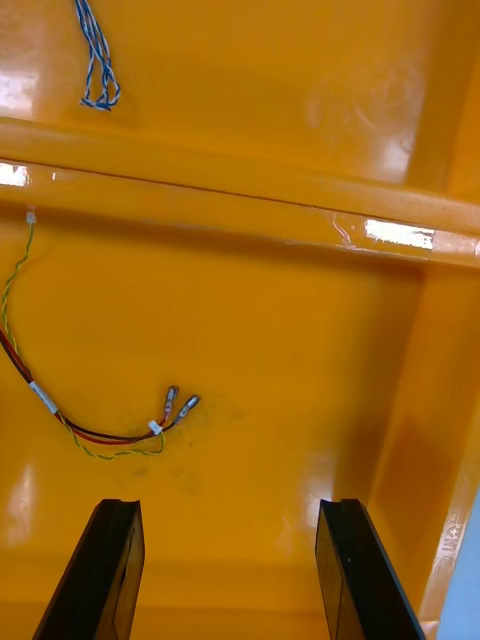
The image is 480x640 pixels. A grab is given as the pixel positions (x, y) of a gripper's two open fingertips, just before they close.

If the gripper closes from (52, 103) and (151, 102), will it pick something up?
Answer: Yes

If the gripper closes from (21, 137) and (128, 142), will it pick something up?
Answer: No

